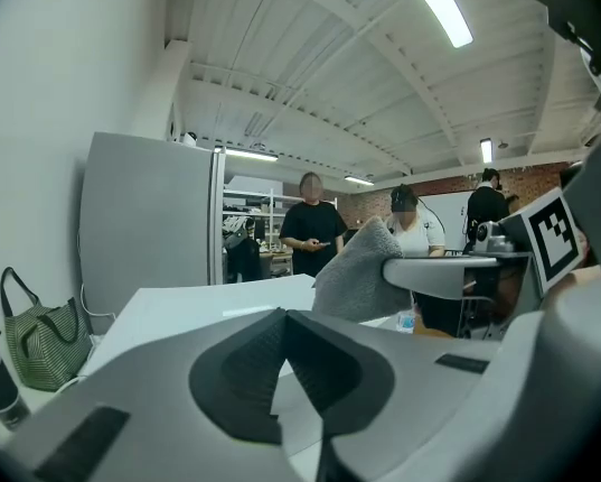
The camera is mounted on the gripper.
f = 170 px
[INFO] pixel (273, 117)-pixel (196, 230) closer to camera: Pixel (196, 230)
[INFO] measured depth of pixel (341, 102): 1.95 metres
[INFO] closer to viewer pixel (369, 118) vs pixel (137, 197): Pixel (137, 197)
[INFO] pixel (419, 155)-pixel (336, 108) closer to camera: Pixel (336, 108)
